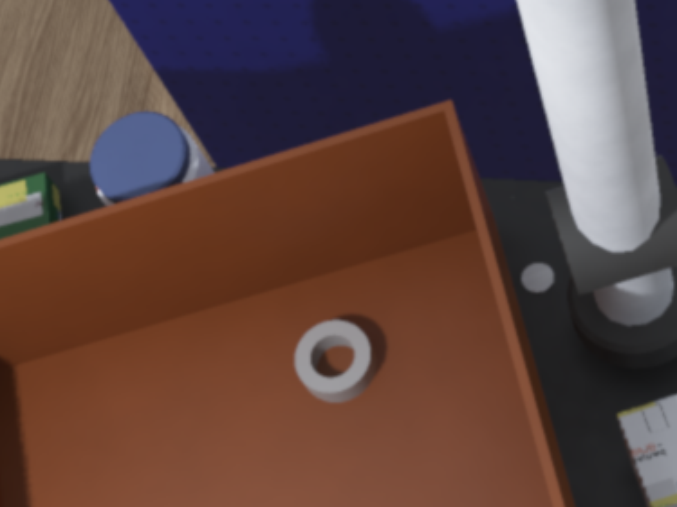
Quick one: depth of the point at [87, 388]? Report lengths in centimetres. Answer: Roughly 122.1 cm from the viewpoint.
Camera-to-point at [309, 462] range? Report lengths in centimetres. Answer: Roughly 115.5 cm.
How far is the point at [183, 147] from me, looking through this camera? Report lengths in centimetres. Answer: I'd say 113.0 cm.
